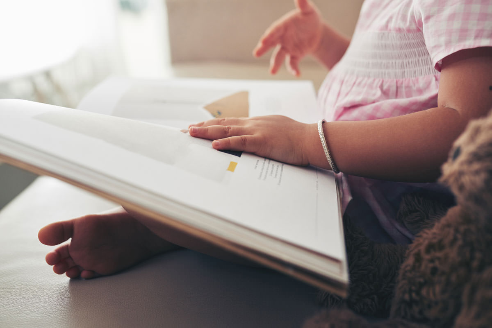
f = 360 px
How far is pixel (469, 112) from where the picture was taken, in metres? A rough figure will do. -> That's 0.27 m.
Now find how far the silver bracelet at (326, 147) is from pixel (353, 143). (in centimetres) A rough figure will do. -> ~2 cm
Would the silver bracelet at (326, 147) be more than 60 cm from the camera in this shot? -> No
